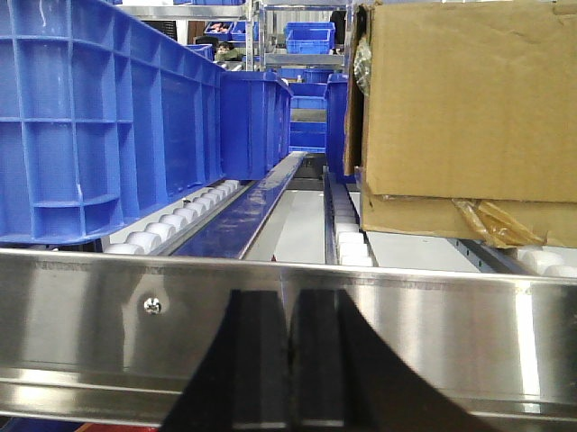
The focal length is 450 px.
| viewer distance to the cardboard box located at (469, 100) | 0.352 metres |
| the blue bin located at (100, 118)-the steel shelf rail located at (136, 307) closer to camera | The steel shelf rail |
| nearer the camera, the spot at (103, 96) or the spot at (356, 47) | The spot at (103, 96) |
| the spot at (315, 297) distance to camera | 0.107 metres |
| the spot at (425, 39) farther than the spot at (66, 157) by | 0.047 metres |
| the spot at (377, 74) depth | 0.357 metres |
